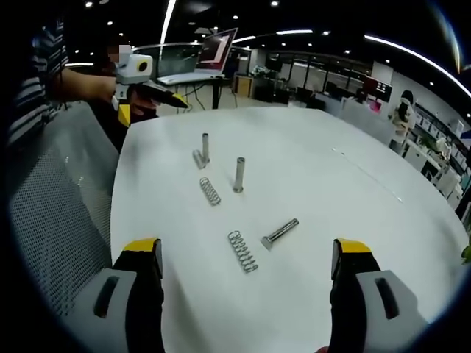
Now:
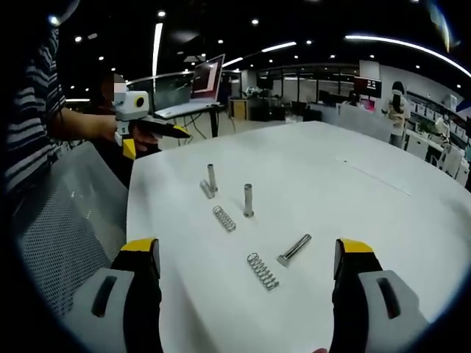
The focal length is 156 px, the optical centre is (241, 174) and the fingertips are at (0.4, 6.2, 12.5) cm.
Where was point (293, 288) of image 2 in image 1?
[273, 273]
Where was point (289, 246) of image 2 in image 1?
[275, 228]
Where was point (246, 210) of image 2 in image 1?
[235, 185]
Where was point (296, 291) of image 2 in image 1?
[275, 277]
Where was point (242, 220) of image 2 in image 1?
[230, 194]
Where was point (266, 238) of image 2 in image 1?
[251, 216]
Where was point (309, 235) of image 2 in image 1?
[297, 220]
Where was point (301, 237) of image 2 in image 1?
[288, 221]
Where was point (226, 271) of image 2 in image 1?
[205, 247]
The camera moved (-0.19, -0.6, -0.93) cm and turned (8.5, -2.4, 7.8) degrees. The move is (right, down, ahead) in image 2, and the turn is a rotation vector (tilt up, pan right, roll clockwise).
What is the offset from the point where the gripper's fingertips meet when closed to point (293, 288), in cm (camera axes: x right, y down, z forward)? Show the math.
In image 1: (273, 273)
Lens distortion: too large to triangulate
Estimated depth ≈ 13.5 cm
Right of the camera ≈ 5.9 cm
Down from the camera ≈ 13.1 cm
From the fingertips = (right, down, depth) − fingertips = (5.9, 13.1, 13.5) − (0.4, 6.2, 12.5) = (5.5, 6.9, 1.0) cm
Would closing now pinch that exact spot? no
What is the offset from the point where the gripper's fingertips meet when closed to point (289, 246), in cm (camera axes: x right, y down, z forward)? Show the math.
In image 1: (275, 228)
Lens distortion: too large to triangulate
Estimated depth ≈ 19.1 cm
Right of the camera ≈ 6.6 cm
Down from the camera ≈ 10.0 cm
From the fingertips = (right, down, depth) − fingertips = (6.6, 10.0, 19.1) − (0.4, 6.2, 12.5) = (6.2, 3.8, 6.6) cm
Would closing now pinch that exact spot? no
